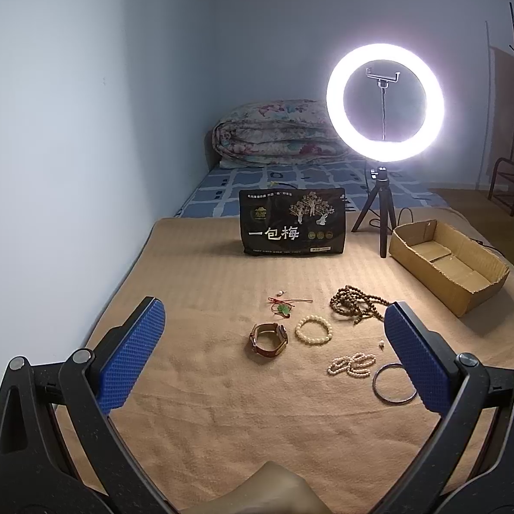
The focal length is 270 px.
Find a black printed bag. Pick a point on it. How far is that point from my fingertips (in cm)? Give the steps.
Where the fingertips would meet: pixel (271, 295), depth ≈ 13.1 cm
Black printed bag: pixel (281, 220), depth ≈ 58.8 cm
Forward = object depth − fingertip depth = 58.8 − 13.1 = 45.7 cm
Right of the fingertips ≈ 2.2 cm
Down from the fingertips ≈ -4.6 cm
Distance = √(forward² + right² + down²) = √(45.7² + 2.2² + (-4.6)²) = 46.0 cm
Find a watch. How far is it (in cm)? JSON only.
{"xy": [264, 327], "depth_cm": 40.5}
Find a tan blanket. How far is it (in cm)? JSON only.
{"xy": [207, 412], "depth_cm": 28.1}
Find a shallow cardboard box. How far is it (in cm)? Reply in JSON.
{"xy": [463, 273], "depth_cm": 47.6}
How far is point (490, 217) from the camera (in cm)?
138.8
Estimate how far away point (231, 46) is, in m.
1.40
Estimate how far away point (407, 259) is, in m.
0.51
